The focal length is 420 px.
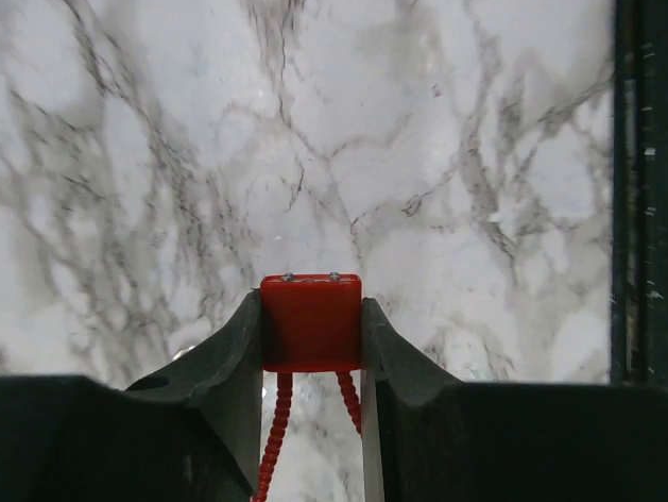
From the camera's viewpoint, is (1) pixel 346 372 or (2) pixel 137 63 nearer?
(1) pixel 346 372

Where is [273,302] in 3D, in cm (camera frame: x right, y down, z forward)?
(-1.9, 1.7, 13.4)

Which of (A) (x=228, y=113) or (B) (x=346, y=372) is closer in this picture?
(B) (x=346, y=372)

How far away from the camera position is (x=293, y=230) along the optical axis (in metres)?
0.25

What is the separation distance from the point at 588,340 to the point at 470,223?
10.7 centimetres

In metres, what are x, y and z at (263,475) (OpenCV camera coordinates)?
(-0.025, 0.079, 0.145)

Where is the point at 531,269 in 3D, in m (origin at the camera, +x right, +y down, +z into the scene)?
(0.122, 0.011, 0.255)

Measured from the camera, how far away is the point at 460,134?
249 mm

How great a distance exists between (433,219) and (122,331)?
0.656 ft

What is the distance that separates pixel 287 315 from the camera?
0.13 meters

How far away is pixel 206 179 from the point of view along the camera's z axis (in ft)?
0.81

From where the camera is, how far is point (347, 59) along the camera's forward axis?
24.4 cm

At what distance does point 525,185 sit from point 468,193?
0.115ft

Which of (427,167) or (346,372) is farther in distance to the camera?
(427,167)

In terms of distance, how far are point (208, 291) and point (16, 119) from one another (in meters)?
0.15

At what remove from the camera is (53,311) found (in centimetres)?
24.9

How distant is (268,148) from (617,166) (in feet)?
0.70

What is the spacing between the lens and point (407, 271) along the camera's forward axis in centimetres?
25.3

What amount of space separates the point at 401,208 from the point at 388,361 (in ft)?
0.56

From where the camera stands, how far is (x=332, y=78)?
0.24 m

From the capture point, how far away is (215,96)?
0.800ft
